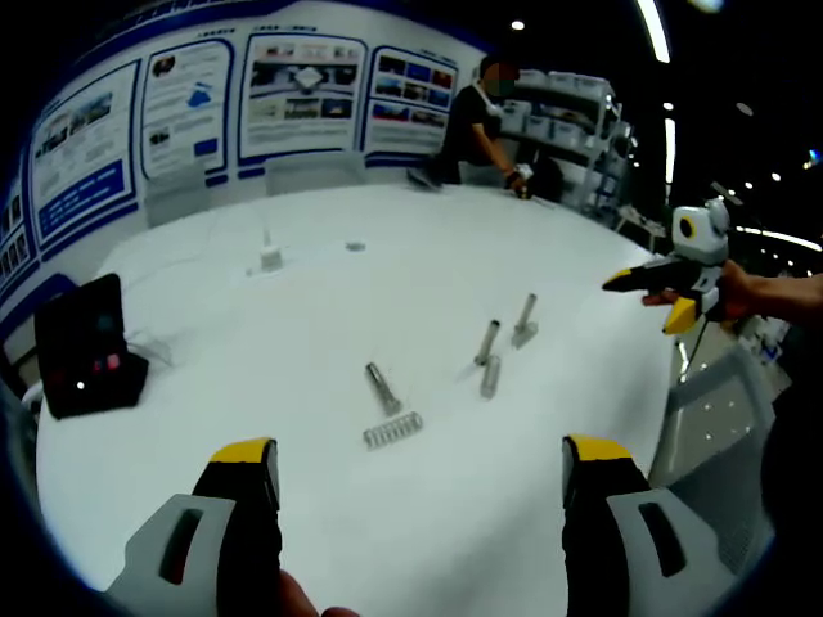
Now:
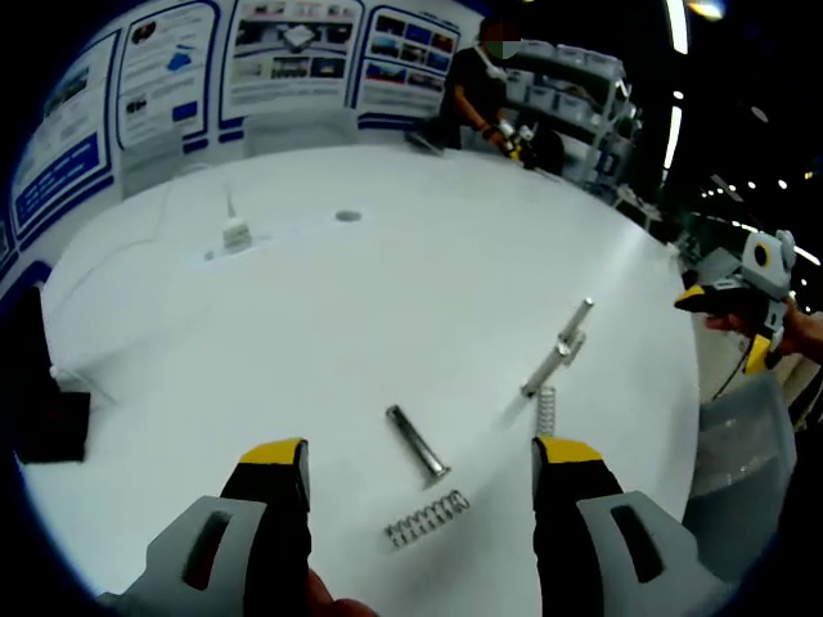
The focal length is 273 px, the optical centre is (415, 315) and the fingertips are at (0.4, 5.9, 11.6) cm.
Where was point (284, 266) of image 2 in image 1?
[309, 281]
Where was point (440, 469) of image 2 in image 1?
[398, 402]
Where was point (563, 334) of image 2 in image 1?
[518, 324]
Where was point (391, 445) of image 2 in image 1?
[370, 386]
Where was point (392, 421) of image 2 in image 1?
[370, 373]
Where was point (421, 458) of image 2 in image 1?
[385, 398]
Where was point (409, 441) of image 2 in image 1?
[379, 387]
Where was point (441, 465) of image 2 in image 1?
[398, 400]
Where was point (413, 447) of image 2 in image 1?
[381, 391]
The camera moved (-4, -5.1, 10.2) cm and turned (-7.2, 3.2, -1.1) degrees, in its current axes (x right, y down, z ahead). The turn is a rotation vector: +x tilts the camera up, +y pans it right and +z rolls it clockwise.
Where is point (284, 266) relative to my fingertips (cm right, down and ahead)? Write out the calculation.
Same point in image 1: (309, 281)
Lens distortion: small
Corrected for the turn = (309, 281) rotated by (7.2, -3.2, 1.1) degrees = (289, 242)
Parallax in y = 242 - 266 = -24 px
Pixels from centre = 242 - 315 = -73 px
Depth = (focal length · move down - pixels from centre · move ahead) / parallax = (273 · (-5.1) - (-73) · 10.2) / (-24) = (-1392.3 - (-744.6)) / (-24) = -647.7 / (-24) = 27.0 cm
Right of the camera ≈ -14.3 cm
Down from the camera ≈ -5.3 cm
From the fingertips = (right, down, depth) - fingertips = (-14.3, -5.3, 27.0) - (0.4, 5.9, 11.6) = (-14.7, -11.2, 15.4) cm
Is that point where the fingertips would close? no
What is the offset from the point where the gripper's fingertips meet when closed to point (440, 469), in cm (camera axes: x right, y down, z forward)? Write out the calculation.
Same point in image 1: (398, 402)
Lens distortion: too large to triangulate
Estimated depth ≈ 15.1 cm
Right of the camera ≈ 1.5 cm
Down from the camera ≈ 9.7 cm
From the fingertips = (right, down, depth) - fingertips = (1.5, 9.7, 15.1) - (0.4, 5.9, 11.6) = (1.1, 3.8, 3.5) cm
Is that point where the fingertips would close? no
